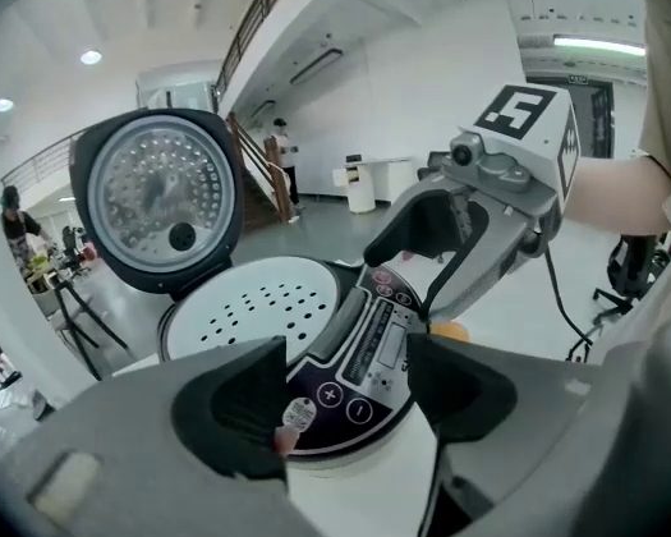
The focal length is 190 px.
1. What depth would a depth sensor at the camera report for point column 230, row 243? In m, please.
0.34
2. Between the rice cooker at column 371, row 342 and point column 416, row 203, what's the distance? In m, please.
0.13
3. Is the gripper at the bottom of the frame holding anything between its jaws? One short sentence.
No, its jaws are open and it isn't gripping anything.
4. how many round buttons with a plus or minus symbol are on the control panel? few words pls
Two buttons
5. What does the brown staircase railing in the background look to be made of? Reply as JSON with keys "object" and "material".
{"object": "staircase railing", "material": "wood"}
